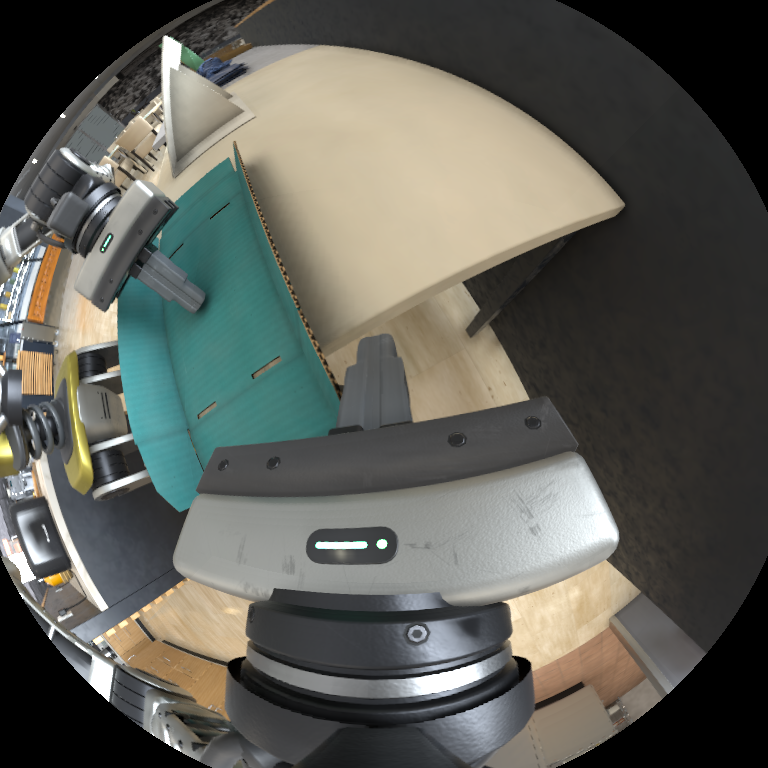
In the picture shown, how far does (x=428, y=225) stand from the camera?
0.596 ft

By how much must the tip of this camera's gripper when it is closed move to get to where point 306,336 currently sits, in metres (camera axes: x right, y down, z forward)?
(-0.040, -0.006, -0.015)

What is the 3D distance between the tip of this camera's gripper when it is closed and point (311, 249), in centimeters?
12.1

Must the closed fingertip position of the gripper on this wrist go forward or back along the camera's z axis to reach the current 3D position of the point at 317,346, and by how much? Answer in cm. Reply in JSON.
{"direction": "back", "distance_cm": 2.1}

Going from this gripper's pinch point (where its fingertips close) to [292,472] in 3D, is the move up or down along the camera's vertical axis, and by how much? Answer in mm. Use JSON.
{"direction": "down", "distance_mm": 44}

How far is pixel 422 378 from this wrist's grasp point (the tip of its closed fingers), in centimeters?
83.3

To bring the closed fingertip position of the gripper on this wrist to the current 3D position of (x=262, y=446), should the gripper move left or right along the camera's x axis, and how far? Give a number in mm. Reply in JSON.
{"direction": "left", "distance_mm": 35}

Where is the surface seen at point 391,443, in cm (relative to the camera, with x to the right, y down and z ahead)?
(0.2, 1.5, 6.3)

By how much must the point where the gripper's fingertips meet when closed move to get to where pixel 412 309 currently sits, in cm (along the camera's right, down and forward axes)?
(11.8, -27.9, 83.5)

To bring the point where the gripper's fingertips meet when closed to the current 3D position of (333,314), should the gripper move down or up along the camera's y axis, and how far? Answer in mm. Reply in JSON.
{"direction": "up", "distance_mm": 33}

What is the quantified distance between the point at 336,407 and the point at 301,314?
59mm

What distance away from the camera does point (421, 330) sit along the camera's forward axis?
97.8 cm

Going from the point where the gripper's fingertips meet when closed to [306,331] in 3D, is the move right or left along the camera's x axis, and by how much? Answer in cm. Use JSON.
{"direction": "left", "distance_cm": 3.8}

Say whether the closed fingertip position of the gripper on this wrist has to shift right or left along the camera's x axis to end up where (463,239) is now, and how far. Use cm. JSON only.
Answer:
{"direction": "right", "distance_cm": 6.8}

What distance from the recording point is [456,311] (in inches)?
37.95

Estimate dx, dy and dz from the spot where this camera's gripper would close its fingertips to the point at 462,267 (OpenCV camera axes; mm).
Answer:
(64, -70, 26)

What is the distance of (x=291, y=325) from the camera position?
18.7 cm

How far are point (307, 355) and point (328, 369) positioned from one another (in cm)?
4.7

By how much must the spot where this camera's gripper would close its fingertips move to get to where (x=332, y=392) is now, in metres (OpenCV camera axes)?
(-0.026, 0.025, -0.011)

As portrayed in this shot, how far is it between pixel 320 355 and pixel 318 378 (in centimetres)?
4.2
